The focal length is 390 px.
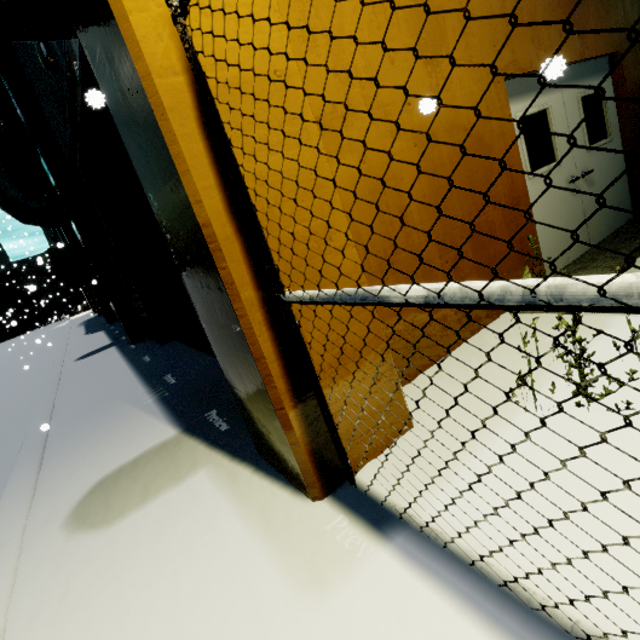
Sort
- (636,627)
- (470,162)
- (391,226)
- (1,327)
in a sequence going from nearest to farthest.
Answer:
1. (636,627)
2. (391,226)
3. (470,162)
4. (1,327)

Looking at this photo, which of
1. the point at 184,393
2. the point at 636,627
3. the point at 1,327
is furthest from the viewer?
the point at 1,327

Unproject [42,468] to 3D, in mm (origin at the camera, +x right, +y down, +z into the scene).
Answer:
(-3410, 1822, 4675)

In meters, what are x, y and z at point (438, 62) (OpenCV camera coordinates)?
(1.14, -2.50, 3.71)

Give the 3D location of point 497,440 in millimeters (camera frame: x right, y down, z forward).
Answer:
(1151, 783, 2613)

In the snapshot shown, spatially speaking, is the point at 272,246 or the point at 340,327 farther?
the point at 340,327

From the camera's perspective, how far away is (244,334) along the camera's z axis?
230cm

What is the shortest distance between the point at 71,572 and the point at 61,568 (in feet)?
0.60

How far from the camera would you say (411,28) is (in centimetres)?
351

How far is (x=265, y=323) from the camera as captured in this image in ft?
7.62

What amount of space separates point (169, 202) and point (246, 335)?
38.9 inches

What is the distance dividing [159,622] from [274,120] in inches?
115

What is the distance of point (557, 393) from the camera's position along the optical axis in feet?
9.39

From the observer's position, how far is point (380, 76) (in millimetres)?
3338

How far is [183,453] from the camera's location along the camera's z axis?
12.7 ft

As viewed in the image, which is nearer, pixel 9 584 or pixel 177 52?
pixel 177 52

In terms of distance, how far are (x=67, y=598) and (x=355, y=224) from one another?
11.0 feet

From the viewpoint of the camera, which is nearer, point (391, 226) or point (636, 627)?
point (636, 627)

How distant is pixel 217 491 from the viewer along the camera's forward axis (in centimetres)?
307

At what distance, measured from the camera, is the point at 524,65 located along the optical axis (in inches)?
176

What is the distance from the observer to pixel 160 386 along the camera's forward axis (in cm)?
624

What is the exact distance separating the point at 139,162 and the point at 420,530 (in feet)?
9.41

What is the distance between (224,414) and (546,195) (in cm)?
487
